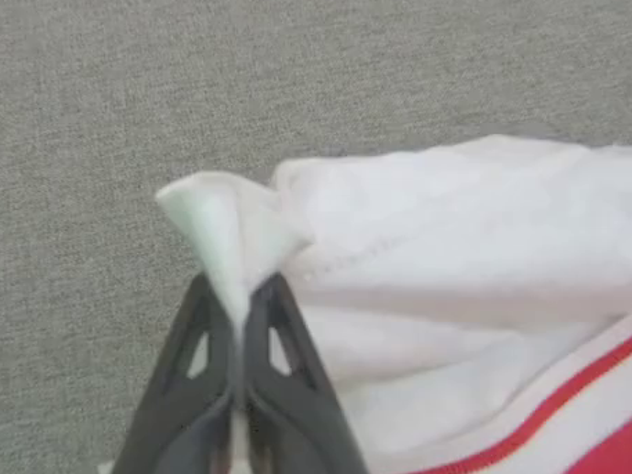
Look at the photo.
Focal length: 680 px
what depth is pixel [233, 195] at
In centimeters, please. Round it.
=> About 10 centimeters.
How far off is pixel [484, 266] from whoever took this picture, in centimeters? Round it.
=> About 14 centimeters.
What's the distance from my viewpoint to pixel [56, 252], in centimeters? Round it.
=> About 17 centimeters.
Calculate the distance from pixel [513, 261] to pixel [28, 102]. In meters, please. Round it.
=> About 0.15 meters.
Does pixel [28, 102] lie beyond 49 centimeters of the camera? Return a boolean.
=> False
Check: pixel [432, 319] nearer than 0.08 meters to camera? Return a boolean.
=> False
